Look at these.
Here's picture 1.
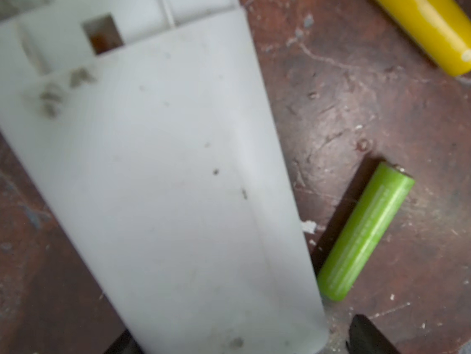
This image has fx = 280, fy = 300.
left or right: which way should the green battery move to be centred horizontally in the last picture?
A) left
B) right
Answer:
A
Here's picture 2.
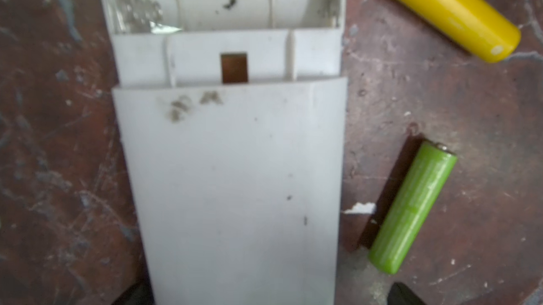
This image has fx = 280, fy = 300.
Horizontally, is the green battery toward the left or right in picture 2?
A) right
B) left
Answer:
A
